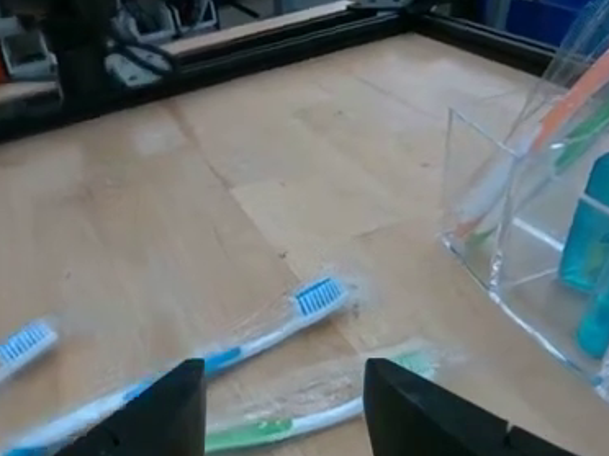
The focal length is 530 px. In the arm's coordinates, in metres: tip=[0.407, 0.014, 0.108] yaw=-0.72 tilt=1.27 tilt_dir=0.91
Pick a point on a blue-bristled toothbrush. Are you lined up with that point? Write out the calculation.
Blue-bristled toothbrush: pixel (25, 345)
Where the gripper would land, going straight down: below the picture
Gap right in the picture ≈ -0.136 m
Gap up in the picture ≈ 0.122 m
Picture right, in the arm's axes = (cos(yaw), sin(yaw)) = (cos(-0.72), sin(-0.72)) = (0.752, -0.659)
Picture up, in the arm's axes = (-sin(yaw), cos(yaw)) = (0.659, 0.752)
Move = gap right * picture right + gap up * picture up = -0.136 * (0.752, -0.659) + 0.122 * (0.659, 0.752) = (-0.022, 0.181) m
New position = tip + move = (0.407, 0.014) + (-0.022, 0.181) = (0.385, 0.195) m
Length of the move = sqrt((-0.022)^2 + 0.181^2) = 0.182 m
Lined up (within 0.02 m)? 0.182 >= 0.02, so no
